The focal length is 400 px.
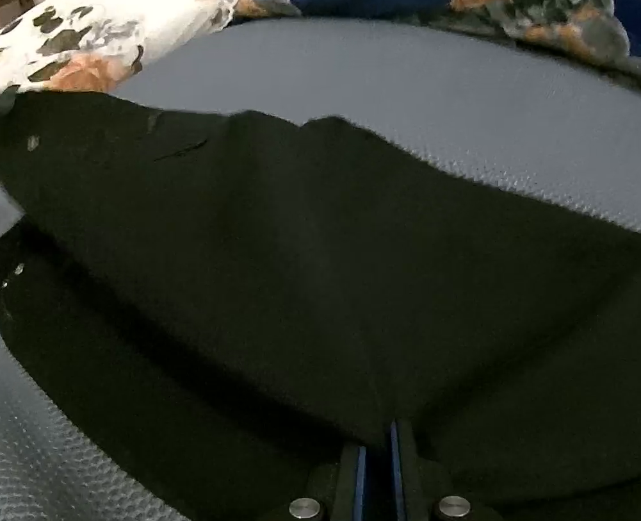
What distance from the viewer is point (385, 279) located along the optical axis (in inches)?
6.23

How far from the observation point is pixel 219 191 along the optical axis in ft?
0.648

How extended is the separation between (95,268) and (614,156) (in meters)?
0.344

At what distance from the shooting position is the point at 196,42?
0.548 m

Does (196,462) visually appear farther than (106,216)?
No

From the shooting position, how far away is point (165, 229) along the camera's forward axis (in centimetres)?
18.5

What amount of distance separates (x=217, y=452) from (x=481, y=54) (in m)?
0.440

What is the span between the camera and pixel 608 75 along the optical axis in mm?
337

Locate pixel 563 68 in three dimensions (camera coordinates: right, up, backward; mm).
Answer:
(260, 235, -351)

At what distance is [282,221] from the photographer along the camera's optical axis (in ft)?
0.605

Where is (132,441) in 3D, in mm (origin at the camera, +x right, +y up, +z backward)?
(-80, -69, -137)

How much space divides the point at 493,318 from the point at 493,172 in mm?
123

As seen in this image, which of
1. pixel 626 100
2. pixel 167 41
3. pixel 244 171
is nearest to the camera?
pixel 244 171

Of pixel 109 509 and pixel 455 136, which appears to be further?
pixel 455 136

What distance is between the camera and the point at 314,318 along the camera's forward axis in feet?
0.508

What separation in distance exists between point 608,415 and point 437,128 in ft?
0.719

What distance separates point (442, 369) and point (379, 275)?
0.159 feet

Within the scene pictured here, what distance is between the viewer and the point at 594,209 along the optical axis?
0.644 ft

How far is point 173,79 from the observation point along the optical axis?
0.431 m

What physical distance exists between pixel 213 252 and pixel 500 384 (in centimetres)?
13.2

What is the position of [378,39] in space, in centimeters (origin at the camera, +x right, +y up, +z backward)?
(5.8, 26.8, -41.8)

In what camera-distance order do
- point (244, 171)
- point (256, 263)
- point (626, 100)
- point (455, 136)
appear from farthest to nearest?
point (626, 100) → point (455, 136) → point (244, 171) → point (256, 263)

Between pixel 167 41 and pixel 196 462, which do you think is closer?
pixel 196 462
